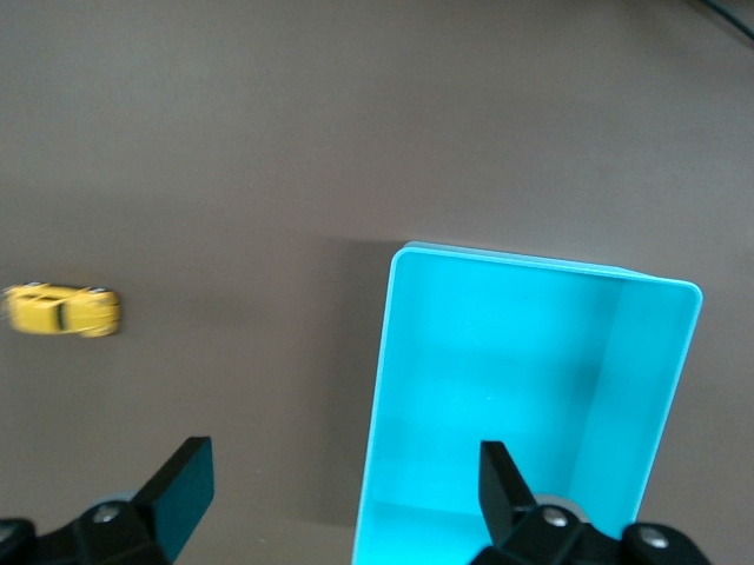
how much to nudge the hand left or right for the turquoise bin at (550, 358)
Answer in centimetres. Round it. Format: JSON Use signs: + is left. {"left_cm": -19}
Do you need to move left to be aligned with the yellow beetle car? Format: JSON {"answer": true}
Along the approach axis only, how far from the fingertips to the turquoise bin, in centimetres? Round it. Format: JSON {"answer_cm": 29}
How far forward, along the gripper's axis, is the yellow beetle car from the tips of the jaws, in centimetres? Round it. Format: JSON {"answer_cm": 28}
